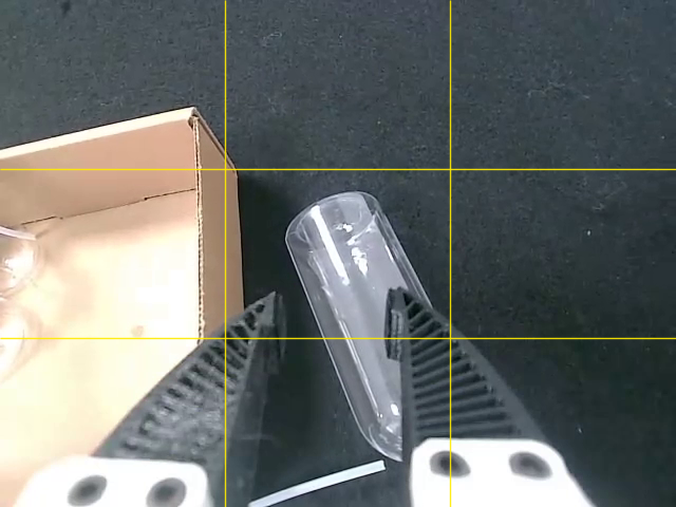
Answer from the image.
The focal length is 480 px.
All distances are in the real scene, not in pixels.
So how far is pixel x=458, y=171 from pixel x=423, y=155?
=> 1.9 centimeters.
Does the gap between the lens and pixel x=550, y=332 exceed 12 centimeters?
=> Yes.
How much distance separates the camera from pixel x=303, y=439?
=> 18.7 centimeters.
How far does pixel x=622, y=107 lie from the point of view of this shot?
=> 21.5 centimeters.
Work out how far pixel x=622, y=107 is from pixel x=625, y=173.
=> 3.5 centimeters.
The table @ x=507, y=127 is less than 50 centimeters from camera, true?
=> Yes.
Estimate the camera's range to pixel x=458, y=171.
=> 22.1 centimeters.
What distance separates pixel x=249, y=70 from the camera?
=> 27.7 centimeters.
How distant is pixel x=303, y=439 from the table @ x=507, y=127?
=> 16.5 centimeters.
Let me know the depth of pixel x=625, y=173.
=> 20.3 centimeters.
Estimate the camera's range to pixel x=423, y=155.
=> 22.8 centimeters.
